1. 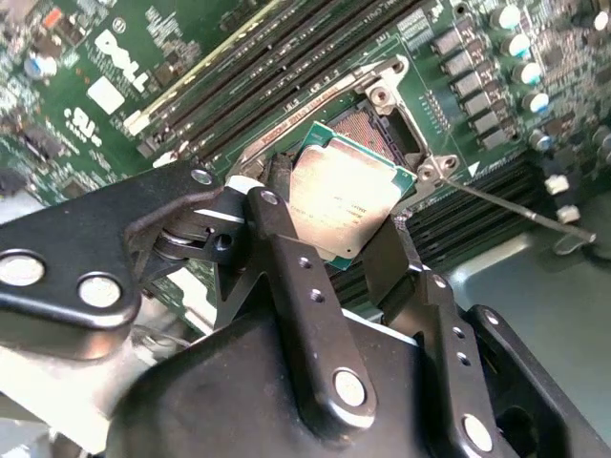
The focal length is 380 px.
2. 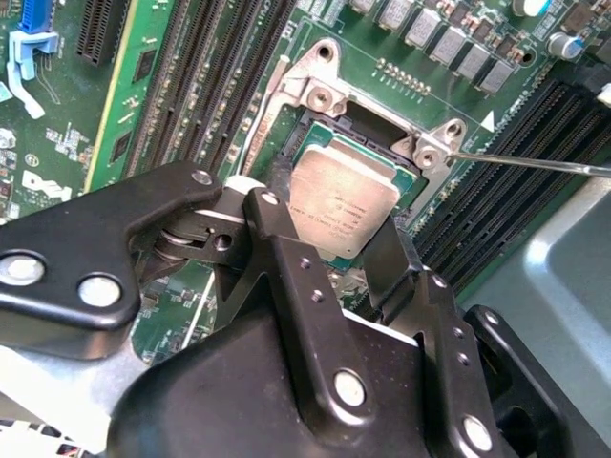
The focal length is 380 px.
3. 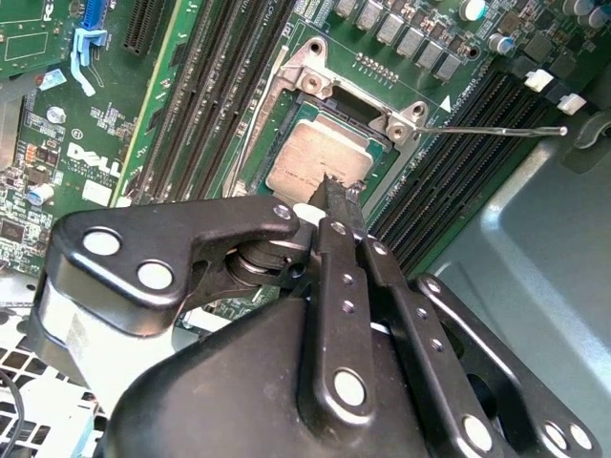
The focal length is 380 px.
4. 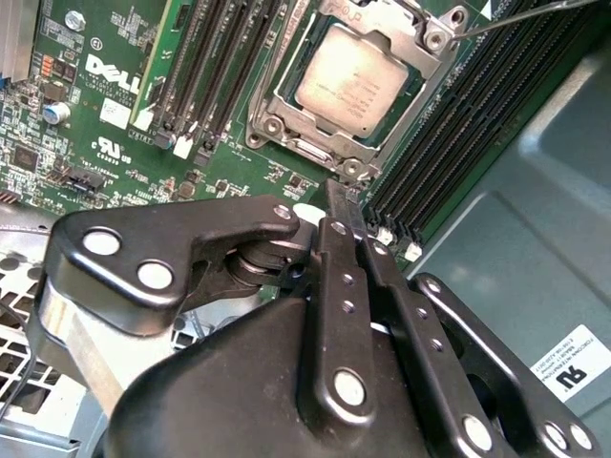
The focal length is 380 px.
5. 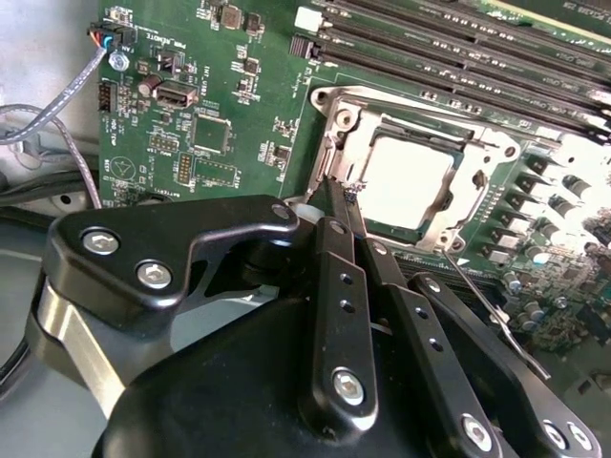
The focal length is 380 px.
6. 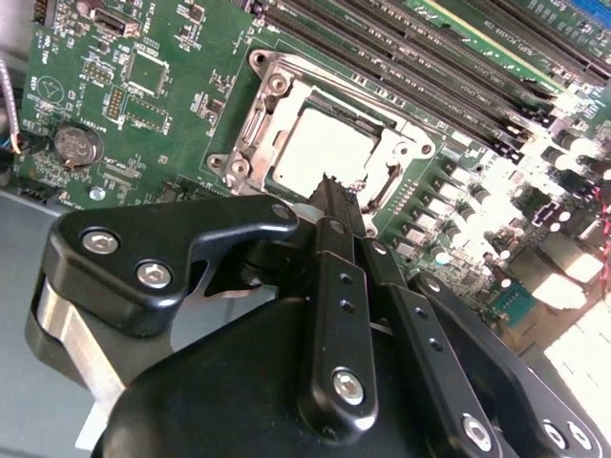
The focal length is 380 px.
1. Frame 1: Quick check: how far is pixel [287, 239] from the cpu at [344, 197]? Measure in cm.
5.9 centimetres
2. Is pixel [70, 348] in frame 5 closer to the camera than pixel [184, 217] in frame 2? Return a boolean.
True
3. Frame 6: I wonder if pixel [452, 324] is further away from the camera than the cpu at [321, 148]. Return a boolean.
False
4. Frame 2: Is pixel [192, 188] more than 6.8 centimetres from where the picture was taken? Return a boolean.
True
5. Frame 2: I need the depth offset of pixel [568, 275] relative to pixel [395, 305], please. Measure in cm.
3.0 centimetres
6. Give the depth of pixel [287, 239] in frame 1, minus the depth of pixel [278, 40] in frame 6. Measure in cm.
-8.2 centimetres
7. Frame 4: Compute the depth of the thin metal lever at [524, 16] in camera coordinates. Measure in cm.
13.3 centimetres
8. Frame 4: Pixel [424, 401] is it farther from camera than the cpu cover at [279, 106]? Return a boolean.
False
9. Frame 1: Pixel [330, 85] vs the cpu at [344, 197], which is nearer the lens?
The cpu at [344, 197]
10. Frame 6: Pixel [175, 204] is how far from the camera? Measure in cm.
9.3 centimetres
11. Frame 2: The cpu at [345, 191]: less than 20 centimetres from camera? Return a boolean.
True
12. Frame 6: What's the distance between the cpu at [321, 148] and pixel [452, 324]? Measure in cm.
11.1 centimetres
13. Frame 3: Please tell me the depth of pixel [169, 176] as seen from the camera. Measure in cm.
18.8 centimetres
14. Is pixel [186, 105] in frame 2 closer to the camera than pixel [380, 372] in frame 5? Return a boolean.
False
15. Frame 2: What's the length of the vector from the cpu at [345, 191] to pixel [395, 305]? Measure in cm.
4.7 centimetres
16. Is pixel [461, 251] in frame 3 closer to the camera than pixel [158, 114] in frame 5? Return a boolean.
False
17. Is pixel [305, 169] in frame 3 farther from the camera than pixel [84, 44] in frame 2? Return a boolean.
True
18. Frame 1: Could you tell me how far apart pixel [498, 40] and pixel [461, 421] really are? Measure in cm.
15.8 centimetres
